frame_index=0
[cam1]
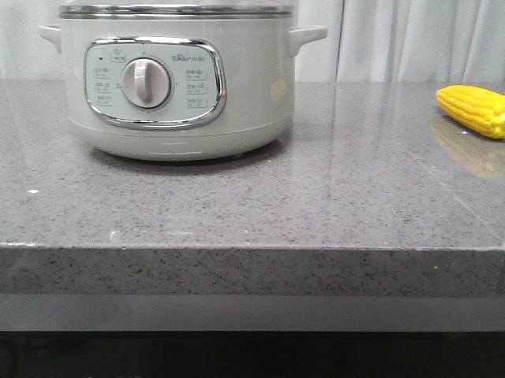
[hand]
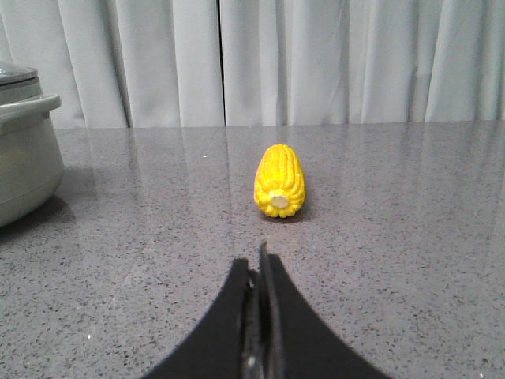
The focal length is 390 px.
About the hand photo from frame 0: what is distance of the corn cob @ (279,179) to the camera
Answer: 0.374 m.
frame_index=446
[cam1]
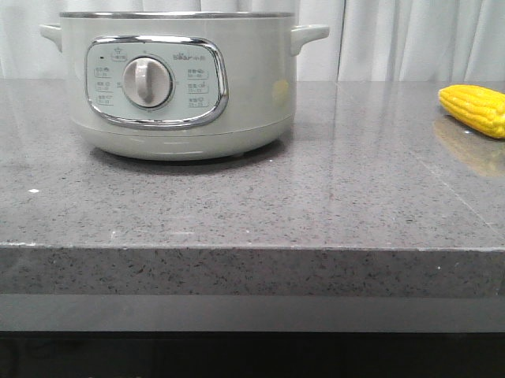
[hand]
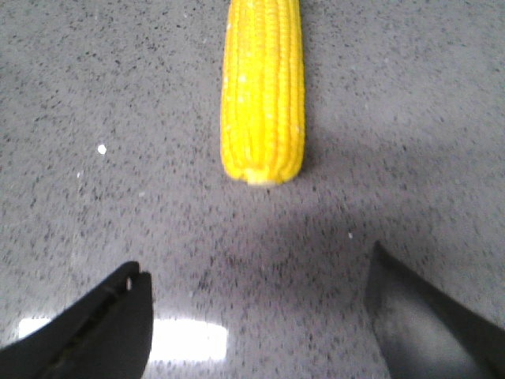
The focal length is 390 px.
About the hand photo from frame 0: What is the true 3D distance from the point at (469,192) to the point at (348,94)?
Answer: 0.363 m.
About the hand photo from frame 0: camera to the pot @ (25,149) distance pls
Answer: 0.367 m.
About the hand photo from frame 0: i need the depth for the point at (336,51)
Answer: 0.705 m.
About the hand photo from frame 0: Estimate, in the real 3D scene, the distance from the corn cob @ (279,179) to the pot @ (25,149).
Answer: 0.241 m.
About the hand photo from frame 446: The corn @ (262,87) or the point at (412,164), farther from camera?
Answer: The point at (412,164).
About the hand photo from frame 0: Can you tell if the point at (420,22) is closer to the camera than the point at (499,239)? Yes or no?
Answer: No.
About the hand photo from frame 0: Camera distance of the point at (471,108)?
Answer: 0.734 m.
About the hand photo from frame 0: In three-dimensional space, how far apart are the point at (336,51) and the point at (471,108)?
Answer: 0.278 m.
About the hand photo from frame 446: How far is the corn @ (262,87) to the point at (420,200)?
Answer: 0.130 m.
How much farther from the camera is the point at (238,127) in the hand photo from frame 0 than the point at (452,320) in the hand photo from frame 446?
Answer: 0.685 m.
